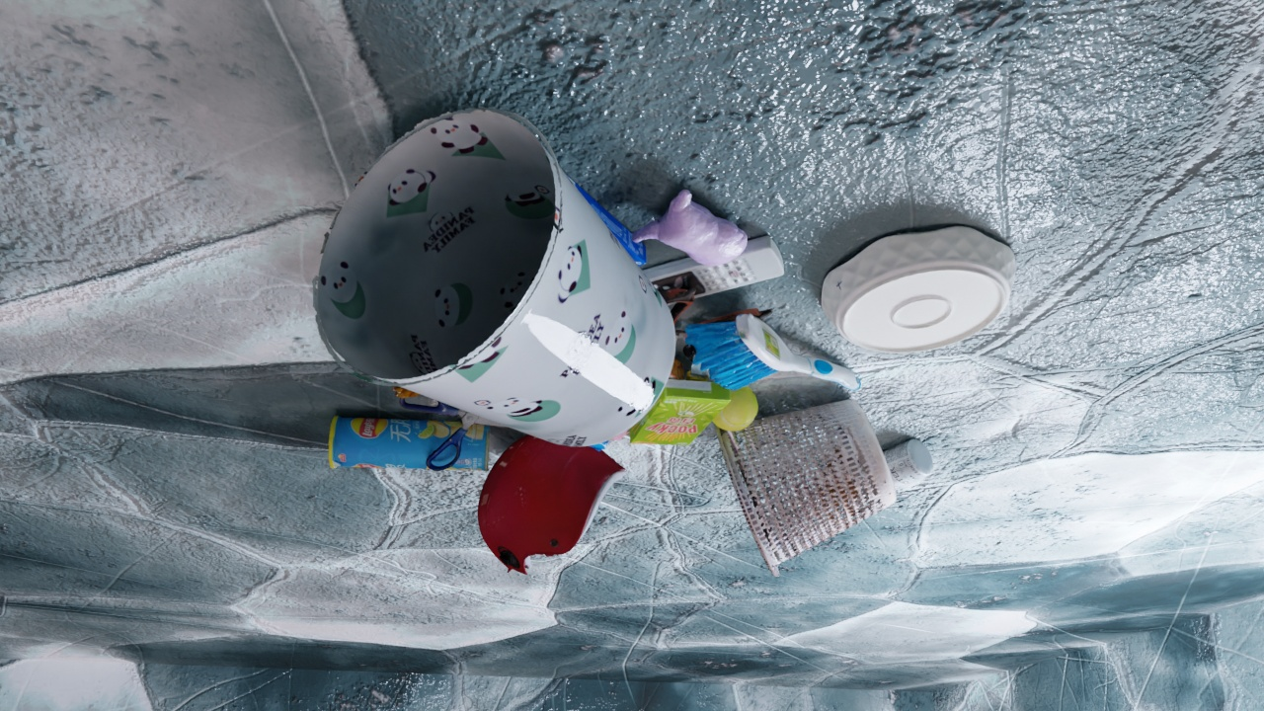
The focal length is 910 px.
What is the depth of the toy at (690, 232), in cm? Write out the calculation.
Edge pixels: (671, 200), (743, 252)
Real span across the line of sight ≈ 8.6 cm
Span in the image = √((743 - 671)² + (252 - 200)²) = 89 px
Distance = focal length × real span / span in the image = 910 × 8.6 / 89 = 87.9 cm
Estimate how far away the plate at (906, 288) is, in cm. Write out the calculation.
Edge pixels: (820, 299), (1014, 271)
Real span across the line of sight ≈ 21.3 cm
Span in the image = √((1014 - 820)² + (299 - 271)²) = 196 px
Distance = focal length × real span / span in the image = 910 × 21.3 / 196 = 98.9 cm
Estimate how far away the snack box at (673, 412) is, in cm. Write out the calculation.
Edge pixels: (630, 440), (730, 393)
Real span across the line of sight ≈ 14.1 cm
Span in the image = √((730 - 630)² + (440 - 393)²) = 110 px
Distance = focal length × real span / span in the image = 910 × 14.1 / 110 = 116.6 cm
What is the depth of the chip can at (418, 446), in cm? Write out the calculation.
Edge pixels: (327, 442), (487, 443)
Real span across the line of sight ≈ 21.8 cm
Span in the image = √((487 - 327)² + (443 - 442)²) = 160 px
Distance = focal length × real span / span in the image = 910 × 21.8 / 160 = 124.0 cm
